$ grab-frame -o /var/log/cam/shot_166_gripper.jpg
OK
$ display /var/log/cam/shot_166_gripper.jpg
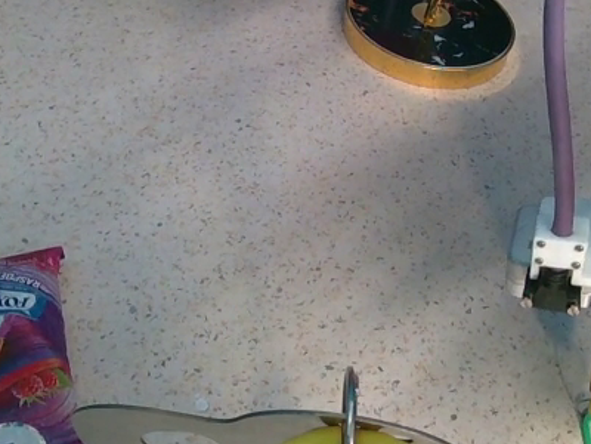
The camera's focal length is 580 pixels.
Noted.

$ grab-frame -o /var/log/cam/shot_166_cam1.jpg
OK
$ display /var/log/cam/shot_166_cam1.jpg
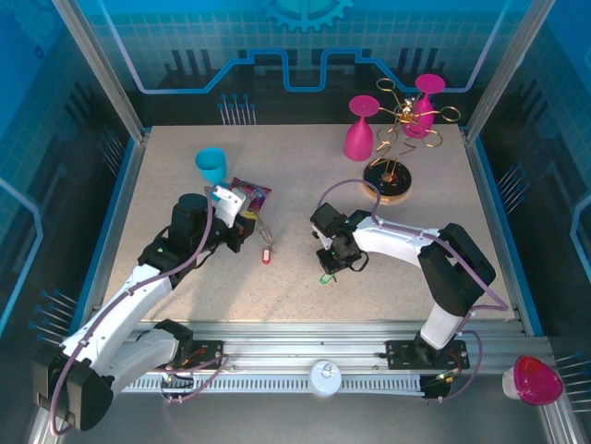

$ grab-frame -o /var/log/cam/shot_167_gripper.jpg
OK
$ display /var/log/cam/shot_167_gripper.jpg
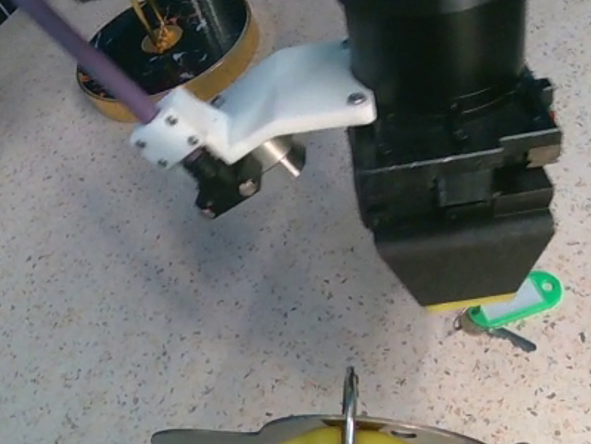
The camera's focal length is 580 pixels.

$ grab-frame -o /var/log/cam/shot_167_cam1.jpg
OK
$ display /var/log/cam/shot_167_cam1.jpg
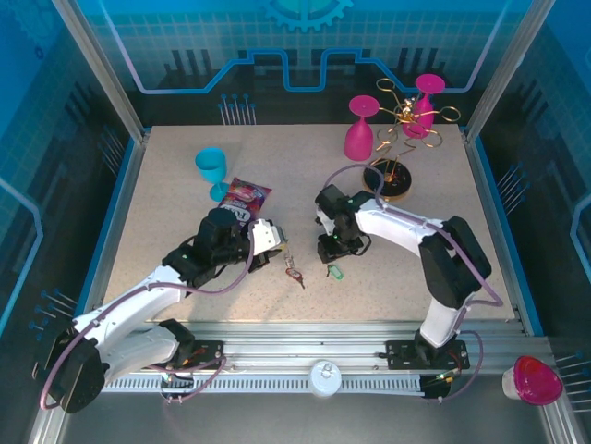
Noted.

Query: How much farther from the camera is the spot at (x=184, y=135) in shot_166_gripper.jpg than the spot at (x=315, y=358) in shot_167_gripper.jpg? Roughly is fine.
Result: 13 cm
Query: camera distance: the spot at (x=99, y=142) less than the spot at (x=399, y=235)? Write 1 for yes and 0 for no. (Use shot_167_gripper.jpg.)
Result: 0
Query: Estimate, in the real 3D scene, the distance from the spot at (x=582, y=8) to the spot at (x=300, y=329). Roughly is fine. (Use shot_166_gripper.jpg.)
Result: about 48 cm
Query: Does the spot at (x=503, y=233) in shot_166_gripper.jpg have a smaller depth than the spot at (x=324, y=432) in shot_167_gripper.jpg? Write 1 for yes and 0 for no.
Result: 0
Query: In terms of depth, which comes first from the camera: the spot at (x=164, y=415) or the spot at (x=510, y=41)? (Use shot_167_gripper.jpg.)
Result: the spot at (x=510, y=41)
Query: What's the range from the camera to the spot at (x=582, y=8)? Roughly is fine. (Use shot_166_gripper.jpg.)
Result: about 59 cm
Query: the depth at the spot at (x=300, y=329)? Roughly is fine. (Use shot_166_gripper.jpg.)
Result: about 34 cm
